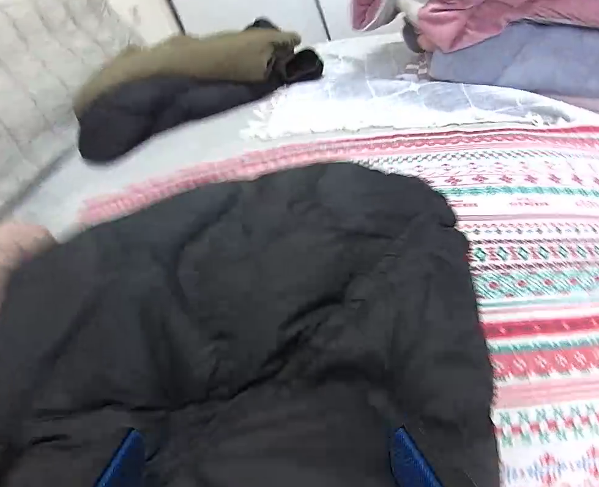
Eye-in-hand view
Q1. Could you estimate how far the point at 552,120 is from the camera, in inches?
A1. Its depth is about 14.8 in.

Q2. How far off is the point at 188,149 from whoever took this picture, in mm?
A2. It's roughly 553 mm from the lens.

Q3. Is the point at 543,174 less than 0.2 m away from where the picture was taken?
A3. No

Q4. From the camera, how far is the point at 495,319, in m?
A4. It's about 0.218 m away.

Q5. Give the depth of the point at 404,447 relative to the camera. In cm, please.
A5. 9.2 cm or so.

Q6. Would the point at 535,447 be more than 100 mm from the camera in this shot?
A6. Yes

